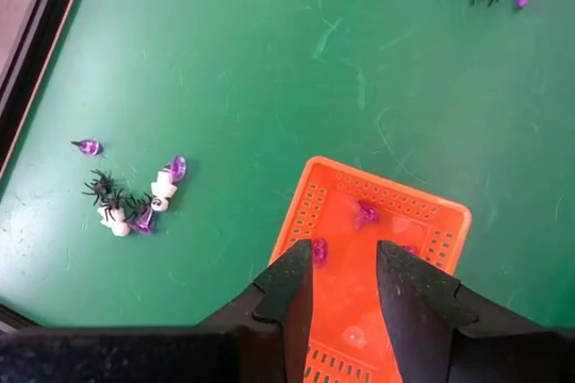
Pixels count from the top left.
Robot, how far are your fingertips from the orange perforated plastic tray @ (x=425, y=221) (inches)? Number only. 6.8
my fingertips and the small purple trinket @ (x=322, y=243): how far apart (inches)? Number only. 6.9
Quick check: fingertips to the tiny black plastic spider @ (x=101, y=185), along the approach axis, how far (inches)? Number only. 8.4
How far across, left or right, is the tiny black plastic spider @ (x=101, y=185) from the jaws (inches)? Number only. Use signs: + is right. -8.4
